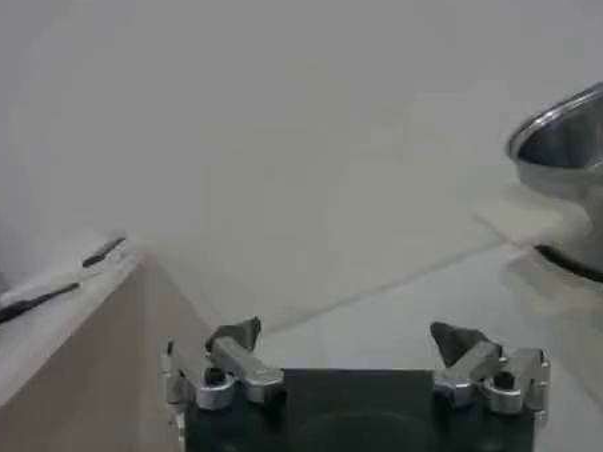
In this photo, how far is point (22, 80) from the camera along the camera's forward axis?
0.604 metres

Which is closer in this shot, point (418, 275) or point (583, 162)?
point (583, 162)

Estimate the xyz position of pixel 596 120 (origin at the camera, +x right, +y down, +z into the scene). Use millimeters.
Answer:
(274, -98, 389)

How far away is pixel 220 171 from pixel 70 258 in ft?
0.870

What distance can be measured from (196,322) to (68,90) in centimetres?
38.5

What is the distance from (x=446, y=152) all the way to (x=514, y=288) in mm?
328

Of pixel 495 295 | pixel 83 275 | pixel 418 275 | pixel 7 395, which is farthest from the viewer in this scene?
pixel 418 275

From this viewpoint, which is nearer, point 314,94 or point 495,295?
point 495,295

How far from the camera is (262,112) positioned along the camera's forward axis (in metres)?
0.608

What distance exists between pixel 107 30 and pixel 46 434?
2.208 ft

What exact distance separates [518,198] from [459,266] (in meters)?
0.366

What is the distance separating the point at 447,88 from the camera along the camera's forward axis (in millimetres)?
592

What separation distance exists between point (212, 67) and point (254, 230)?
23.5 cm

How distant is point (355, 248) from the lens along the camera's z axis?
0.668 meters

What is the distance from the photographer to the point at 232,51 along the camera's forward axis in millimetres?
583

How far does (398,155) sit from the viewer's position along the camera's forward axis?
622 millimetres

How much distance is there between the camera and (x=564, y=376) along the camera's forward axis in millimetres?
395

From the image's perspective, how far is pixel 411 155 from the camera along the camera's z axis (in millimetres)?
621

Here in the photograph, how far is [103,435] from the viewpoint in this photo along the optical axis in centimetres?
78.6

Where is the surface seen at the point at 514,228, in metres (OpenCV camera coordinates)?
(0.135, 0.002, 0.270)

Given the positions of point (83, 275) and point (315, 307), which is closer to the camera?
point (83, 275)

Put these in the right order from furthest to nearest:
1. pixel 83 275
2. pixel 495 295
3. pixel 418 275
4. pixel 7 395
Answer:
1. pixel 418 275
2. pixel 83 275
3. pixel 495 295
4. pixel 7 395

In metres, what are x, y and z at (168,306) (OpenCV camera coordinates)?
(-0.208, 0.126, 0.707)
